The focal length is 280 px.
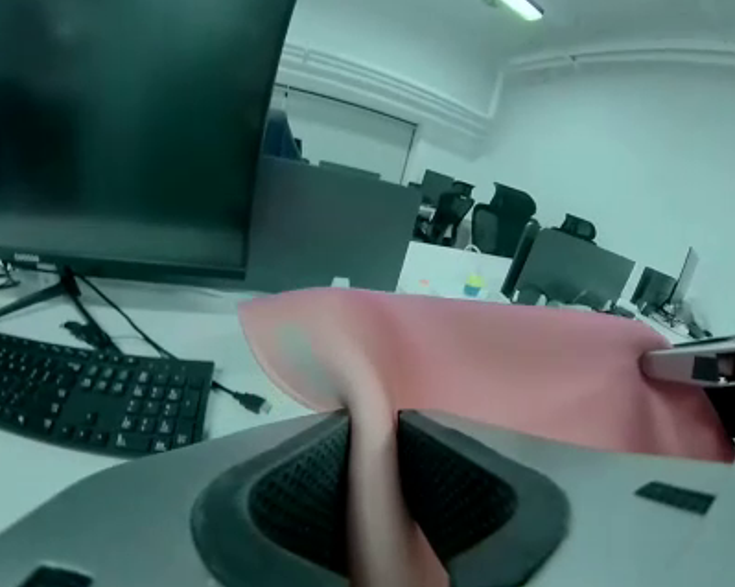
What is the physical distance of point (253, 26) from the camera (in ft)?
0.679

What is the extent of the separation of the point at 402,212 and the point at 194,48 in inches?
16.01

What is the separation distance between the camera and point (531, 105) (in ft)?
8.942

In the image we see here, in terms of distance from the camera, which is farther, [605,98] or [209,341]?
[605,98]

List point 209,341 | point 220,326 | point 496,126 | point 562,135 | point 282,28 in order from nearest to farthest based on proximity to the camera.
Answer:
point 282,28, point 209,341, point 220,326, point 562,135, point 496,126

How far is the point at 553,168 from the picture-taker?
2.574 metres

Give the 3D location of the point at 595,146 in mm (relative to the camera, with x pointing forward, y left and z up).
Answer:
(2077, -2280, 1443)

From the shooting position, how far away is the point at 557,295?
0.803m

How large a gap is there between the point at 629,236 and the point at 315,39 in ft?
12.175

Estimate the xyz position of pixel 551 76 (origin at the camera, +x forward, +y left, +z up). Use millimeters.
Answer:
(2387, -2200, 2573)

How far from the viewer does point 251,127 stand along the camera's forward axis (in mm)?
266

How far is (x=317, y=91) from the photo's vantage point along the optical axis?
9.287 ft

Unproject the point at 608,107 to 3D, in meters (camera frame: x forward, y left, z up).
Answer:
(1.861, -2.380, 1.802)

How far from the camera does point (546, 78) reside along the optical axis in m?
2.469

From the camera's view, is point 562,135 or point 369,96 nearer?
point 562,135

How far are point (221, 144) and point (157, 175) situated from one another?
82mm

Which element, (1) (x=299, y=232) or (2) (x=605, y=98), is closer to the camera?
(1) (x=299, y=232)

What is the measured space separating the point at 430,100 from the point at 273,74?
339.6cm

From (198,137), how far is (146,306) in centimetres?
29.6

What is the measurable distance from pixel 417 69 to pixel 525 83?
1.460m

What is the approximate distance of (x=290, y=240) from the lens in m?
0.465

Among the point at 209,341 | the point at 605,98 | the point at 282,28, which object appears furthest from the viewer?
the point at 605,98

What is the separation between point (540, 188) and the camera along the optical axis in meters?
2.753
